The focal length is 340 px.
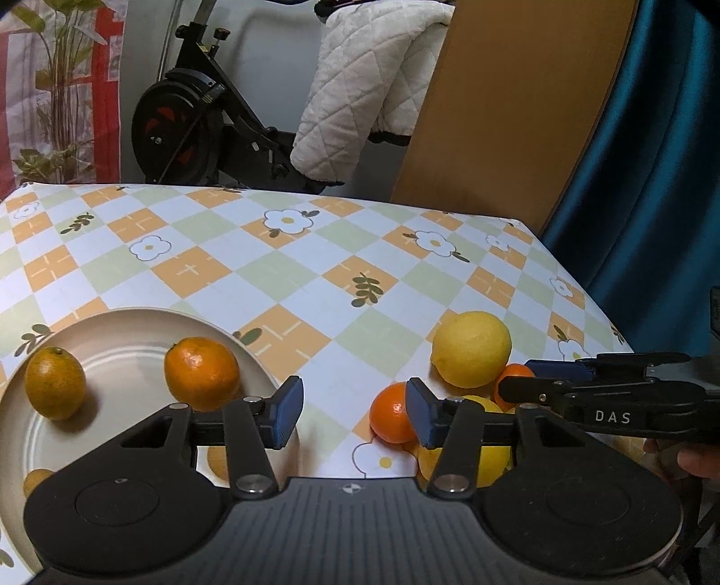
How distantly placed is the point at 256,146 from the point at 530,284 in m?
0.72

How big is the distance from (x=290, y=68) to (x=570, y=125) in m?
1.03

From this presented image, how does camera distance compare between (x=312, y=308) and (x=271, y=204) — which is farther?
(x=271, y=204)

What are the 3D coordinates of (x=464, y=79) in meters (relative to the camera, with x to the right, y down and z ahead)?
(0.193, -0.393, 0.465)

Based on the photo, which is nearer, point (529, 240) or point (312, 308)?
point (312, 308)

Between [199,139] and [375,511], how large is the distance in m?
1.22

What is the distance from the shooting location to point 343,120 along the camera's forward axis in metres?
0.66

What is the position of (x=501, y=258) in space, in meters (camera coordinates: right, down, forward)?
(0.204, -0.065, 0.428)

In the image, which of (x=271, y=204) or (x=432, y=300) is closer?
(x=432, y=300)

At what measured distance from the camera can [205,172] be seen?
1.05 m

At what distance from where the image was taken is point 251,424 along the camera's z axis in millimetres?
87

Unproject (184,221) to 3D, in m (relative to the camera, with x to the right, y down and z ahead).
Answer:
(-0.183, -0.092, 0.326)

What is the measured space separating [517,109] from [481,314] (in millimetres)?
465

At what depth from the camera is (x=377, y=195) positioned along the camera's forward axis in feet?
3.64

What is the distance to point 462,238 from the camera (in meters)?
0.44

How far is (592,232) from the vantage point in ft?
1.65

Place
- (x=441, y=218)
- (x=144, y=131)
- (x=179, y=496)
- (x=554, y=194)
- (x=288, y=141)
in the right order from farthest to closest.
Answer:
(x=144, y=131), (x=288, y=141), (x=554, y=194), (x=441, y=218), (x=179, y=496)

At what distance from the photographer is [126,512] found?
0.04 meters

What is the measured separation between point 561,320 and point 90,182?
1176mm

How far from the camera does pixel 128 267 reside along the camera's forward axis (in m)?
0.26

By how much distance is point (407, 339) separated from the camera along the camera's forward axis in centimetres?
27.6

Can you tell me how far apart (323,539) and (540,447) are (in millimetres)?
54

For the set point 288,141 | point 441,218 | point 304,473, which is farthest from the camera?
point 288,141
